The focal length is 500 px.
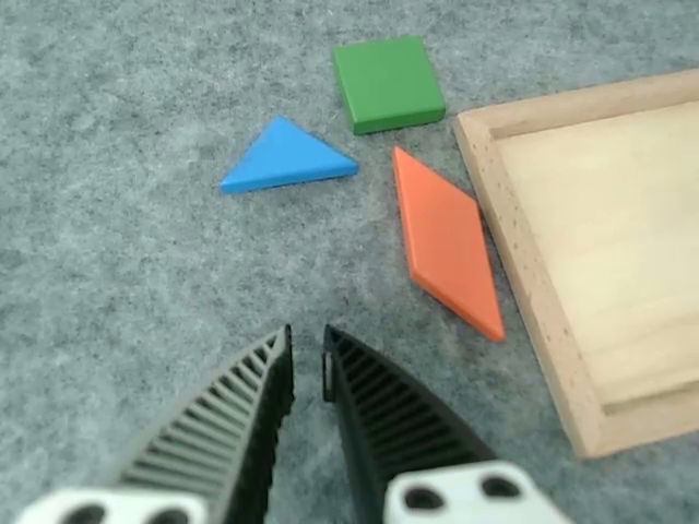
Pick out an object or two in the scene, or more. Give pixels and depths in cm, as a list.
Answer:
- light blue triangle (288, 158): 16.6 cm
- green square (389, 84): 17.5 cm

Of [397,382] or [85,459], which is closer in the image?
[397,382]

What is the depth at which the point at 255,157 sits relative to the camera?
16.8cm

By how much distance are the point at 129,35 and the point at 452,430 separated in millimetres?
184

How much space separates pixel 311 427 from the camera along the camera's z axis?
141mm

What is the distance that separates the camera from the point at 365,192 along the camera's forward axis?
6.48 inches

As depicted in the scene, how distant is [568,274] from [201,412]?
11.7 cm

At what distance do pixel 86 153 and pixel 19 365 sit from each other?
0.07m

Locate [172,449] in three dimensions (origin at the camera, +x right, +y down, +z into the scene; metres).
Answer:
(-0.029, 0.033, 0.086)

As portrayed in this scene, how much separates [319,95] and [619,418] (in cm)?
13.8

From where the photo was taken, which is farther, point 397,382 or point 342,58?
point 342,58

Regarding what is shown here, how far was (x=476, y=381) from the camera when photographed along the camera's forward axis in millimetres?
146

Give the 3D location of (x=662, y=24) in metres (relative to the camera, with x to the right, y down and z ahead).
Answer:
(0.128, -0.091, 0.195)

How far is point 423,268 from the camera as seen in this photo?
0.490 ft

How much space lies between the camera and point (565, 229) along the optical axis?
0.16 meters

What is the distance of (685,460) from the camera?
13.7cm

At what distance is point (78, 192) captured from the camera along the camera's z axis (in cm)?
16.5
